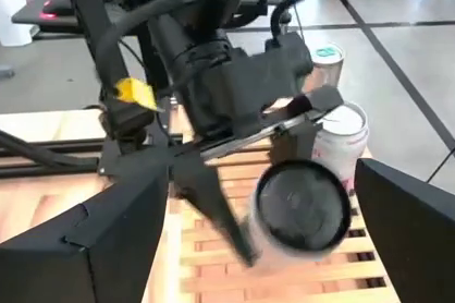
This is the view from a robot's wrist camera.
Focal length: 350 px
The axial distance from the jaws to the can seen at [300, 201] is 2.9 inches.
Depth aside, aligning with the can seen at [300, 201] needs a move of 1.1 inches to the right and 2.4 inches down.
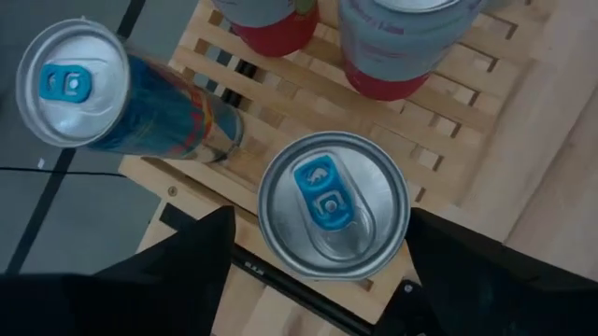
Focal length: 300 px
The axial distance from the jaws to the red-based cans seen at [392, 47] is 1.9 inches.
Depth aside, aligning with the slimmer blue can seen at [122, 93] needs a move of 3.2 inches to the left and 1.7 inches up.
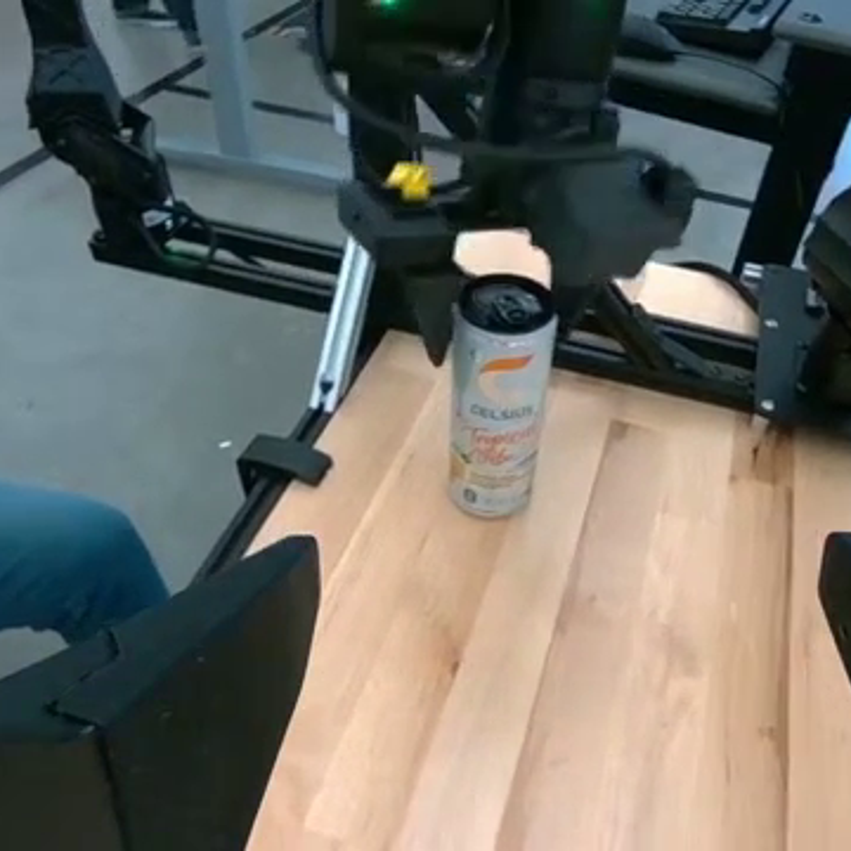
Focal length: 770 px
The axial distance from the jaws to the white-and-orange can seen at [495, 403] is 12.4 inches.
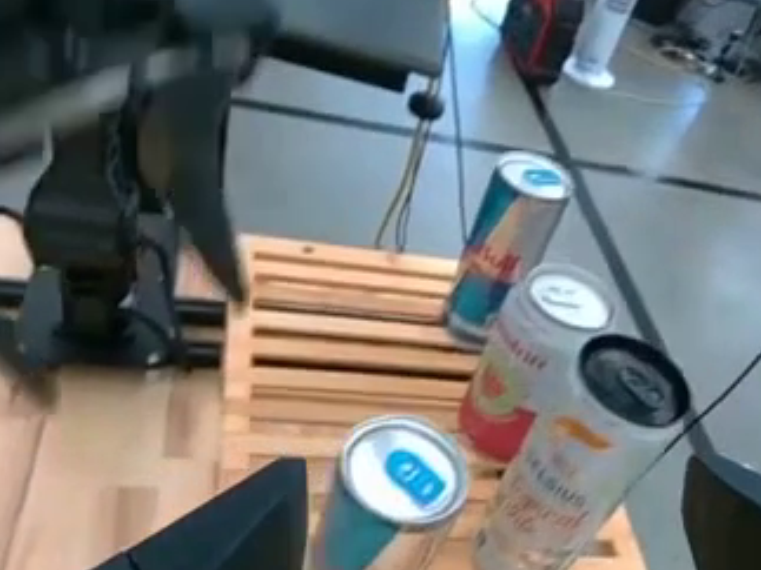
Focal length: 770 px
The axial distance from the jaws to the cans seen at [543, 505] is 8.8 inches.
